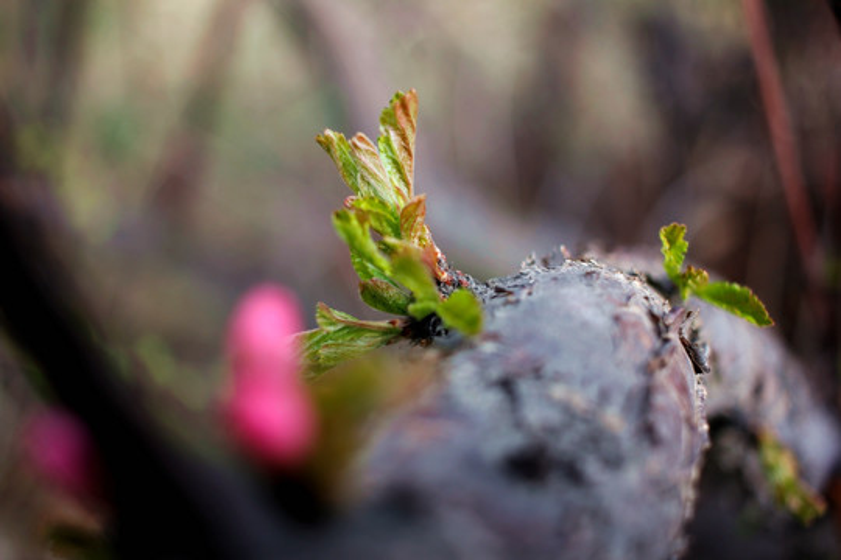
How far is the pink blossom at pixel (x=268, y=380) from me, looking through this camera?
0.099 m.
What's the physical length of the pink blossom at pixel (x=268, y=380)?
0.019 m.
